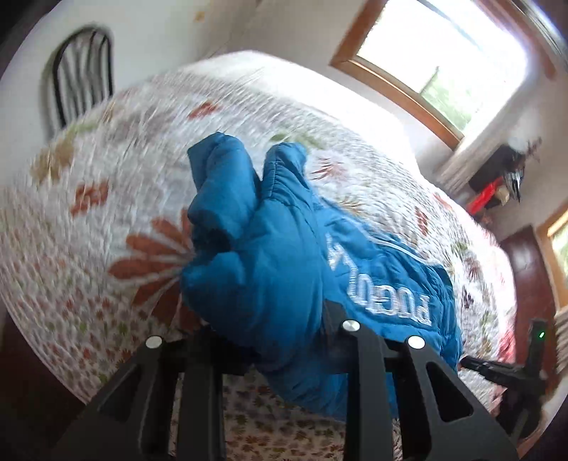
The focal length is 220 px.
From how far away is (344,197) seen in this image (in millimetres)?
406

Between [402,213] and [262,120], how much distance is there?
39.9cm

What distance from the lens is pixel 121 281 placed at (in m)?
0.198

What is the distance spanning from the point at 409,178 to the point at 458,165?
167.1cm

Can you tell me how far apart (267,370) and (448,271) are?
0.518 metres

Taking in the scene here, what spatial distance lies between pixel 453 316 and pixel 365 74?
6.278ft

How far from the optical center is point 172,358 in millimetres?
64

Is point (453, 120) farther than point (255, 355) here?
Yes

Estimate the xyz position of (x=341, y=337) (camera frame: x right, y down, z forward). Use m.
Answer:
(0.021, 0.040, 0.075)

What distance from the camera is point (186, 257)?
24.6 cm

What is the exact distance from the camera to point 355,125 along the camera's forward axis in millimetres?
666

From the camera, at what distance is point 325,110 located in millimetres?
644

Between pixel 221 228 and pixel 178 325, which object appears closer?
pixel 221 228

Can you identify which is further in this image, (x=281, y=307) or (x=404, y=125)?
(x=404, y=125)

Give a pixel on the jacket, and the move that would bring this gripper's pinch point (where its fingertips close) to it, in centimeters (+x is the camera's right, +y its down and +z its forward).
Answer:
(270, 270), offset (-0.5, -2.2, -5.5)

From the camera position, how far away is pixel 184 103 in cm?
42.5

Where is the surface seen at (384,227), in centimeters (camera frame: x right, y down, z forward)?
(19.9, -1.2, 40.3)

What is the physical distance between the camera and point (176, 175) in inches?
12.05

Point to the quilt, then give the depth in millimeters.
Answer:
(135,171), 283 millimeters
